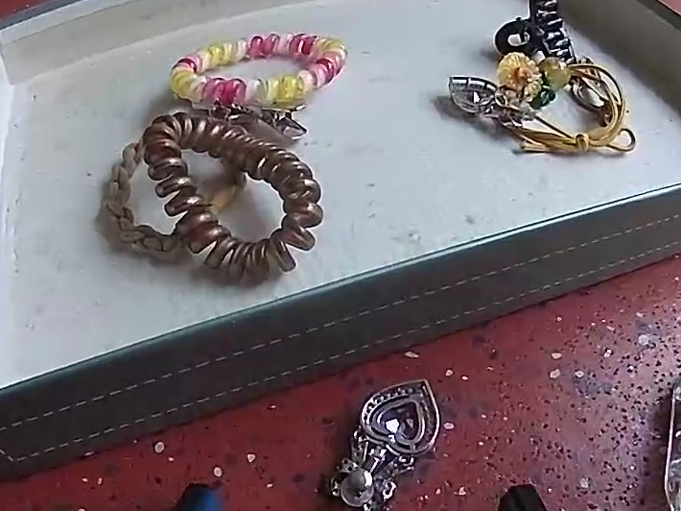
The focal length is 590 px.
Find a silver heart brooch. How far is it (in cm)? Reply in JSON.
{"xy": [388, 451], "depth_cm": 13.1}
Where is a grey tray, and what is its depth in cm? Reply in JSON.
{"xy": [355, 351], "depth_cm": 14.1}
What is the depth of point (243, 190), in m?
0.178
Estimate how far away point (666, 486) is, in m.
0.129
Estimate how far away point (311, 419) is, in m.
0.142
